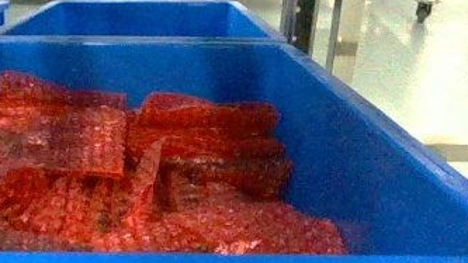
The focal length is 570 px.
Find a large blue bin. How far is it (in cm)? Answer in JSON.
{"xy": [87, 14], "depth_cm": 104.1}
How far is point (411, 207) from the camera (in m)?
0.281
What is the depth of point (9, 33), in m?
0.702
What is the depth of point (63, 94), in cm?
58.1
